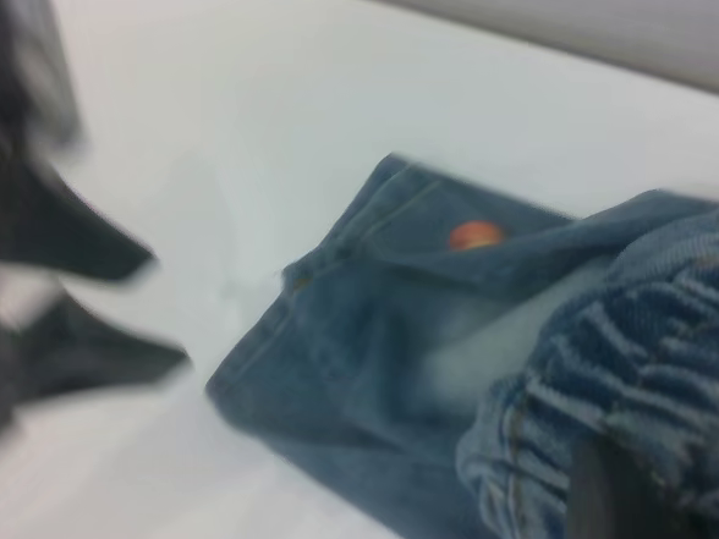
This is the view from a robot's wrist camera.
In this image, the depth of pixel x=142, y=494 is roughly 416 mm.
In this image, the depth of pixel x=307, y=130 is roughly 482 mm.
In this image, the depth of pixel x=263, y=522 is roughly 376 mm.
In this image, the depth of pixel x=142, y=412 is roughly 441 mm.
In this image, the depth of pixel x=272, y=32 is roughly 538 mm.
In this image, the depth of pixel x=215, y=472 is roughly 401 mm.
